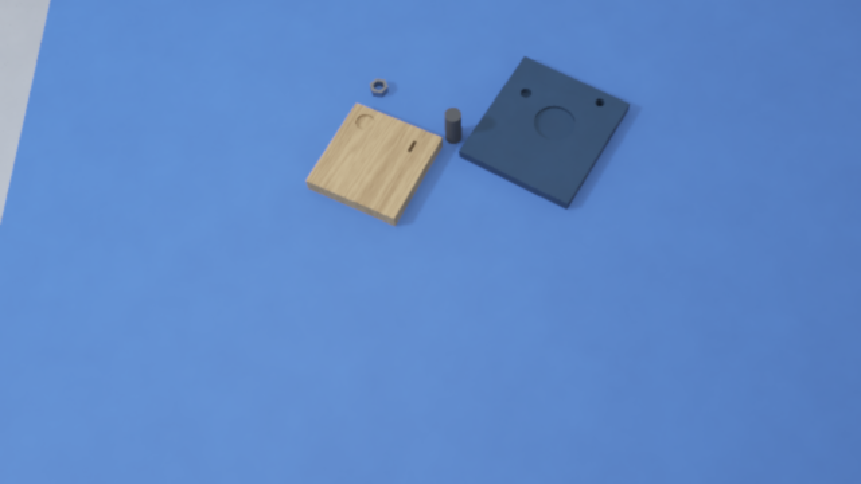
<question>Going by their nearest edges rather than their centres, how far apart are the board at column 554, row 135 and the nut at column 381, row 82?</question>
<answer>Approx. 0.117 m</answer>
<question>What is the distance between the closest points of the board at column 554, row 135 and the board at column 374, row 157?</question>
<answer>Approx. 0.023 m</answer>
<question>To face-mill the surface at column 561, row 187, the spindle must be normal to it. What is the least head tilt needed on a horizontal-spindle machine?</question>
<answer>Approx. 90 deg</answer>
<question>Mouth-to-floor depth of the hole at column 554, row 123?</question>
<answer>Approx. 0.005 m</answer>
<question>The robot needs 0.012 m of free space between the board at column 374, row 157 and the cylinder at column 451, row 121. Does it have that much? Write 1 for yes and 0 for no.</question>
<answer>0</answer>
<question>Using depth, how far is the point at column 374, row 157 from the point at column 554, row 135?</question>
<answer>Approx. 0.205 m</answer>
